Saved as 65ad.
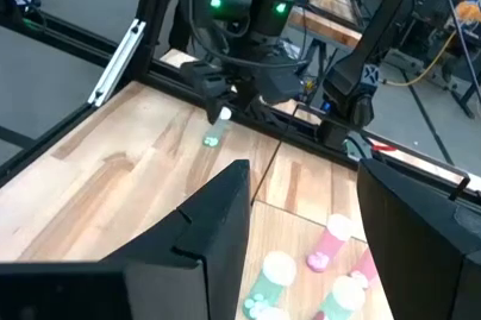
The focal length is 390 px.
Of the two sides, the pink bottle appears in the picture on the right.
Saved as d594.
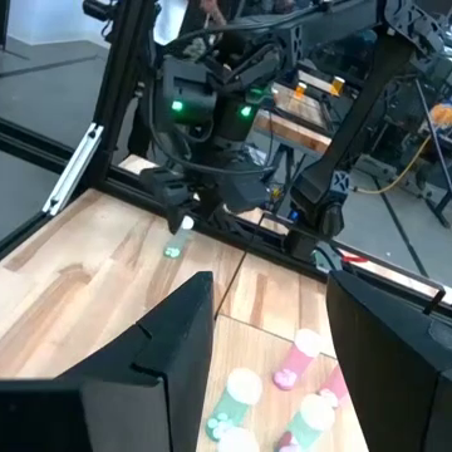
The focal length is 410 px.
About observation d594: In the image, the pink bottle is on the right.
